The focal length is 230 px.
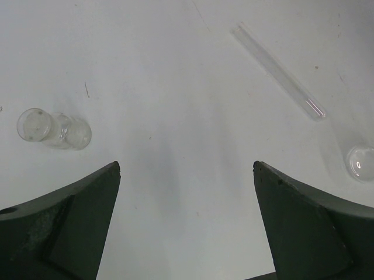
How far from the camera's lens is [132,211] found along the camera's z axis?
312 mm

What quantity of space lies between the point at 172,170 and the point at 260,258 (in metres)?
0.163

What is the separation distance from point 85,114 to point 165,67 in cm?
13.6

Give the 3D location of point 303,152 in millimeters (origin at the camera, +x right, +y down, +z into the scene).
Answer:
(155, 14, 307)

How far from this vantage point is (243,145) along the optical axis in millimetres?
313

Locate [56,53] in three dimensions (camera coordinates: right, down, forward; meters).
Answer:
(-0.203, -0.135, 0.347)

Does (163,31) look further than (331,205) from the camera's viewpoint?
Yes

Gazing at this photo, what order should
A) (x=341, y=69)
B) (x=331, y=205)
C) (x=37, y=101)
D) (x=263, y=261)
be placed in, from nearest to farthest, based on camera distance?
(x=331, y=205), (x=263, y=261), (x=341, y=69), (x=37, y=101)

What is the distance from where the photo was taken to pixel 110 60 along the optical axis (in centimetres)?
34.1

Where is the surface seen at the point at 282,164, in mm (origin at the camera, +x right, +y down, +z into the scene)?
(127, 31, 307)

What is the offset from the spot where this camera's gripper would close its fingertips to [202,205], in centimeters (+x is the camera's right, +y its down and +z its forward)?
(1.9, 6.8, 15.8)

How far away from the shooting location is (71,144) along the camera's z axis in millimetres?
300

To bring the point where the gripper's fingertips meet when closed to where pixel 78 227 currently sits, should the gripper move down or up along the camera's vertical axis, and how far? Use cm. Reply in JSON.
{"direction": "down", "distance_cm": 1.9}

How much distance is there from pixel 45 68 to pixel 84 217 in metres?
0.332

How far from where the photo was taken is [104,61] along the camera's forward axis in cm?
34.1

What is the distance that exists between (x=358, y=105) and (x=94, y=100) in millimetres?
372

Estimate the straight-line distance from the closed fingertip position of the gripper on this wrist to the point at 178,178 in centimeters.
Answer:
16.8

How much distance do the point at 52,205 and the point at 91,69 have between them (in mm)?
306

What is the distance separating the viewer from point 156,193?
31.3 centimetres

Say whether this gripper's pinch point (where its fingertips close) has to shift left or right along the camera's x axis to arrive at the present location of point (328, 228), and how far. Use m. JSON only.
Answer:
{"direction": "right", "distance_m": 0.044}

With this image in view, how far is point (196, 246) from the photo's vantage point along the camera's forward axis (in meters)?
0.301

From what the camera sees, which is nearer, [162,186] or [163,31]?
[162,186]

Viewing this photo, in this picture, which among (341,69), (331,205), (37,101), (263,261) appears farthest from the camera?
(37,101)

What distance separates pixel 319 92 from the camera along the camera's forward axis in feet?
1.034

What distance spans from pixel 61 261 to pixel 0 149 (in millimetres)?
340

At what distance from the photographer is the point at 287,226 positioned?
3.85 inches
